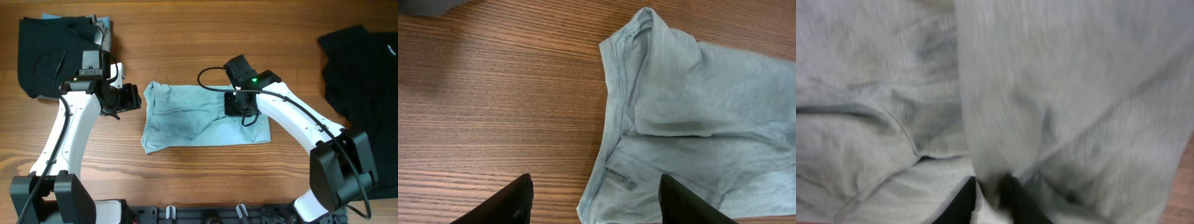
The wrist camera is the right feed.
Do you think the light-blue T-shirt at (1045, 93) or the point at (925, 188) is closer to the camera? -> the light-blue T-shirt at (1045, 93)
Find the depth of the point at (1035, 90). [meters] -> 0.140 m
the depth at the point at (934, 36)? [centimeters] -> 13.3 cm
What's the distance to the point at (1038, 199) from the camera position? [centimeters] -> 15.5 cm
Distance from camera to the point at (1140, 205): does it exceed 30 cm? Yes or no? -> no
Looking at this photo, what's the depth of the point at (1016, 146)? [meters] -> 0.148 m
